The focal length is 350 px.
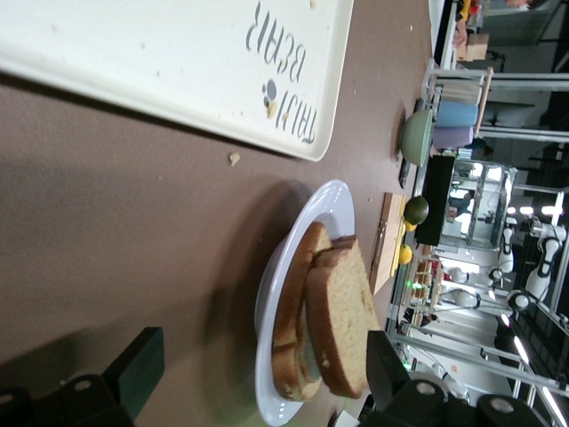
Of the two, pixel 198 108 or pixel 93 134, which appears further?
pixel 198 108

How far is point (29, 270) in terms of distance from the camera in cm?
11.7

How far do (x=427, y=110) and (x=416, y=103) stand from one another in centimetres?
20.1

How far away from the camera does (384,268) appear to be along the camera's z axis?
878 millimetres

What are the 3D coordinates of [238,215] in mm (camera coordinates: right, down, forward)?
(-33, -1, 235)

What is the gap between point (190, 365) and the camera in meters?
0.213

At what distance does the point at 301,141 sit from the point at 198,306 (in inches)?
6.51

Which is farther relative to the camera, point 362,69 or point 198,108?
point 362,69

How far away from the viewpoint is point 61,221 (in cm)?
12.4

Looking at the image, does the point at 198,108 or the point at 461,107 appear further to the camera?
the point at 461,107

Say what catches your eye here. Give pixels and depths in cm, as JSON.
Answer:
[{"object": "plate", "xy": [324, 209], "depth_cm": 30.8}]

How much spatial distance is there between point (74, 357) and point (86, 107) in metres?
0.099

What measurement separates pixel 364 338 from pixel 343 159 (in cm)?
22.3

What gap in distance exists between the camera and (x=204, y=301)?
216 millimetres

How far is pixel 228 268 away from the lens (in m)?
0.233

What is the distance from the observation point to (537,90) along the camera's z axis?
43.29 inches

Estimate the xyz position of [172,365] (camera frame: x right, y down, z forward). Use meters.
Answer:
(-0.066, 0.085, 0.196)

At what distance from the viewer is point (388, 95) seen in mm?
613
